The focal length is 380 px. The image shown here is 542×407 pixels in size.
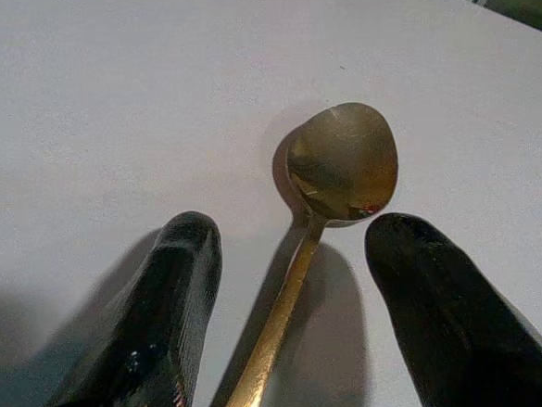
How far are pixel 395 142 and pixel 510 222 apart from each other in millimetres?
56

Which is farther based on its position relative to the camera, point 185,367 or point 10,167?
point 10,167

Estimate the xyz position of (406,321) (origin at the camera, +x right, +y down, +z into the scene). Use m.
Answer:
(0.029, 0.025, 0.081)

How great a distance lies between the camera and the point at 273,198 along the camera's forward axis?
0.128 meters

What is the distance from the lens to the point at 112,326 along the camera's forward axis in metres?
0.061

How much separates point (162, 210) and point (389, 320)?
7.6cm

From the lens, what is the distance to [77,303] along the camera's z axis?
0.305 ft

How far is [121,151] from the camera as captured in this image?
0.123 meters

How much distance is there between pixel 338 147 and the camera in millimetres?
140

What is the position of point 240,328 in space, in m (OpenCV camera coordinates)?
(-0.008, 0.033, 0.098)

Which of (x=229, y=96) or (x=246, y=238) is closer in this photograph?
(x=246, y=238)

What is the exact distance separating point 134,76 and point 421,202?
0.394 feet

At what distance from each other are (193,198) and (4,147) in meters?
0.060

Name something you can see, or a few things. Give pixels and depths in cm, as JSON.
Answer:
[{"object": "gold metal spoon", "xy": [326, 219], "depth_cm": 12.6}]

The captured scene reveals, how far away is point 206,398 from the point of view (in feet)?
0.284

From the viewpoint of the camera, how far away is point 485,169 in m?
0.170

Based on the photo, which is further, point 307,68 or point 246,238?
point 307,68

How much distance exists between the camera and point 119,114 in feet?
0.431
